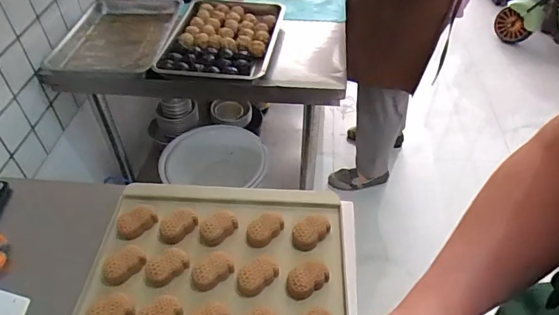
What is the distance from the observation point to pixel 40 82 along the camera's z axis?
1108mm

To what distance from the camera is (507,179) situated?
419 mm

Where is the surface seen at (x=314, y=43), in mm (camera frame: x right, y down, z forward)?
(101, -328, 1216)

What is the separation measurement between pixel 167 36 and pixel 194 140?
0.487m

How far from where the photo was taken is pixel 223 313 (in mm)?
605

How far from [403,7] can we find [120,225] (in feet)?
3.060

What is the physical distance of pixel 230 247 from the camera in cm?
72.8

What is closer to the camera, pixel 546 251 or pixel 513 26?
pixel 546 251

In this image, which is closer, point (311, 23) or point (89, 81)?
point (89, 81)

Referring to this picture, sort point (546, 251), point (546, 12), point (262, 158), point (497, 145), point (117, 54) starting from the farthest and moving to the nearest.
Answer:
point (497, 145), point (546, 12), point (262, 158), point (117, 54), point (546, 251)

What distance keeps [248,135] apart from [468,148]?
129.2cm

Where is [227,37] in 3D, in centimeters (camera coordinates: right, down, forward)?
(-13.7, -31.7, 110.8)

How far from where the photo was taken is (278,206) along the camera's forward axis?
76.7 cm

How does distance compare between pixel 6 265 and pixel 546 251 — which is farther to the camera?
pixel 6 265

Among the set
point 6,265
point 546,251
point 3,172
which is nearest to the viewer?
point 546,251

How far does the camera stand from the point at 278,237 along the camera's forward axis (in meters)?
0.736

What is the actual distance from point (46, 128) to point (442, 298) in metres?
1.099

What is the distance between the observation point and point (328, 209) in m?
0.760

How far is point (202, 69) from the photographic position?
1018 mm

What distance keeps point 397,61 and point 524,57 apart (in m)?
1.251

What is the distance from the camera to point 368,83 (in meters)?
1.397

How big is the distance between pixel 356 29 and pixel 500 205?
0.925 meters

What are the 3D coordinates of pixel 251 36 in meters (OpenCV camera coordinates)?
(-0.075, -0.319, 1.106)
